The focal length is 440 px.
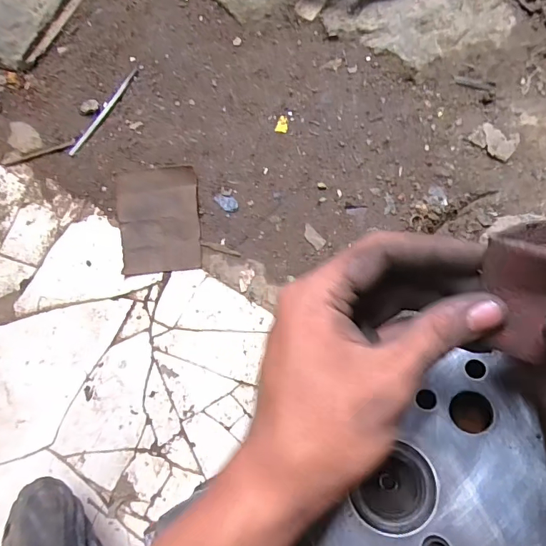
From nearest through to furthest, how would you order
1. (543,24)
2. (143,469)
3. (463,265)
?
(463,265) < (143,469) < (543,24)

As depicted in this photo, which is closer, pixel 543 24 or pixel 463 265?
pixel 463 265

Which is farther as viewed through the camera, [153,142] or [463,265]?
[153,142]

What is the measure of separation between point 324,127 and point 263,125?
0.06m

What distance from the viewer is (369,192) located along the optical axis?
0.41m

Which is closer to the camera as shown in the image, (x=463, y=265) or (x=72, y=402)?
(x=463, y=265)

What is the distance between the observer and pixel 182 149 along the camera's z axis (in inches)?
16.69

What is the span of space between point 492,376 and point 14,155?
449mm

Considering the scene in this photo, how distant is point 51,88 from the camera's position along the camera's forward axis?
432 millimetres

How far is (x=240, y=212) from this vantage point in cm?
41.5

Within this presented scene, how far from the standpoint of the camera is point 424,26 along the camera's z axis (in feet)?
1.37

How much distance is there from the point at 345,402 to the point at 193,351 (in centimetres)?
25.2

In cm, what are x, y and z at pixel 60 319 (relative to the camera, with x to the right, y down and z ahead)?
(-19.5, 4.2, 40.5)

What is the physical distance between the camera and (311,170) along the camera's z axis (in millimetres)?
420

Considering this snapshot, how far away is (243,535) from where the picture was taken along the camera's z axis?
0.17 metres

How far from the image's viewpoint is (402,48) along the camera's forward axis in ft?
1.37

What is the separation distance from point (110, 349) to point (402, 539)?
0.917 feet

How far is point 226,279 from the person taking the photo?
405 mm

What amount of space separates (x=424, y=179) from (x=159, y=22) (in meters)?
0.30

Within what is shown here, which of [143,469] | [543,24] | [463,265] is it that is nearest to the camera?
[463,265]

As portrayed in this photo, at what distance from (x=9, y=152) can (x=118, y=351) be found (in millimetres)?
219

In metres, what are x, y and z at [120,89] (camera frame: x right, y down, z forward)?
(-0.150, -0.180, 0.435)

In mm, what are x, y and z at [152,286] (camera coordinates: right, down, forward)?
(-111, 13, 407)
